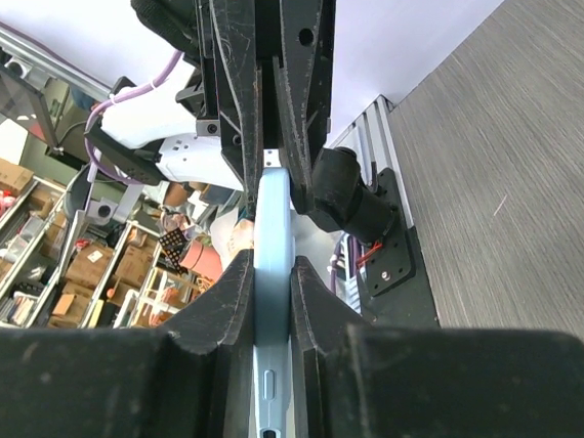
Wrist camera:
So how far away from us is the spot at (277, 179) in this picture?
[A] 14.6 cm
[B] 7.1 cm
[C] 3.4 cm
[A]
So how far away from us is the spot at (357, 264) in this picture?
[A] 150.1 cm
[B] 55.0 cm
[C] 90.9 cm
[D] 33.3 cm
[B]
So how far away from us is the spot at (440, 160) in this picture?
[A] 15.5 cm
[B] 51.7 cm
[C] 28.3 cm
[B]
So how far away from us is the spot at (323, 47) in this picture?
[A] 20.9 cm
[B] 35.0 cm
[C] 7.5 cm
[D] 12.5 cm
[A]
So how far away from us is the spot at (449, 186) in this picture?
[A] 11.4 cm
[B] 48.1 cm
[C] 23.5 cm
[B]
